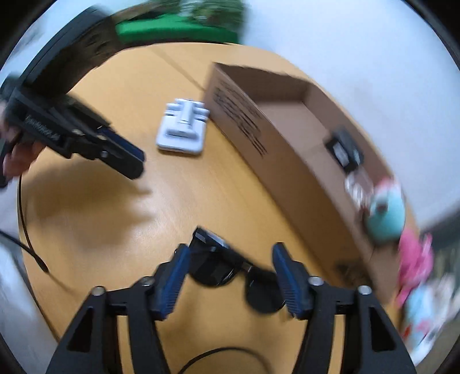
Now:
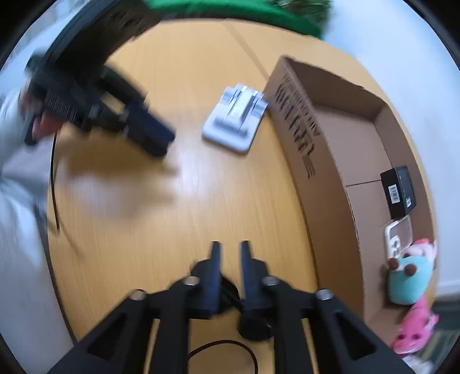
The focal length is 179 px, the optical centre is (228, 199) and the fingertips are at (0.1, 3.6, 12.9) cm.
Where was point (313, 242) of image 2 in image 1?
[286, 211]
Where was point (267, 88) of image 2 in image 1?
[205, 94]
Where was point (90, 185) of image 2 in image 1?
[66, 219]
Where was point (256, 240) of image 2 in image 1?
[236, 227]
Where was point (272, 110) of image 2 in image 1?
[213, 112]
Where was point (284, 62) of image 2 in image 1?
[216, 67]
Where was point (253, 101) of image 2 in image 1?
[194, 107]
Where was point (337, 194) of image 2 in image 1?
[293, 163]
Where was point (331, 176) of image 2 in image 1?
[282, 149]
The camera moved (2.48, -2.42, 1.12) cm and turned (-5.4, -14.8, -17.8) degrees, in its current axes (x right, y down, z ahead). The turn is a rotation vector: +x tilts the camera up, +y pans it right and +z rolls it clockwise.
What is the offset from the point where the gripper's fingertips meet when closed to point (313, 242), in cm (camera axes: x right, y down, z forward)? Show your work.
Same point in image 1: (286, 211)
Lens distortion: too large to triangulate
Estimated depth ≈ 20.2 cm
Right of the camera ≈ 10.7 cm
Down from the camera ≈ 5.5 cm
Offset = (right, down, depth) - fingertips = (10.7, 5.5, 20.2) - (0.1, 3.6, 12.9) = (10.6, 1.9, 7.3) cm
Between the fingers? no
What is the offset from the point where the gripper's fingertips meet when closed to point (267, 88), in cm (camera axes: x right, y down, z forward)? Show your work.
Same point in image 1: (205, 94)
Lens distortion: too large to triangulate
Estimated depth ≈ 22.7 cm
Right of the camera ≈ 6.0 cm
Down from the camera ≈ -16.7 cm
Offset = (right, down, depth) - fingertips = (6.0, -16.7, 22.7) - (0.1, 3.6, 12.9) = (5.9, -20.3, 9.8) cm
Between the fingers? no
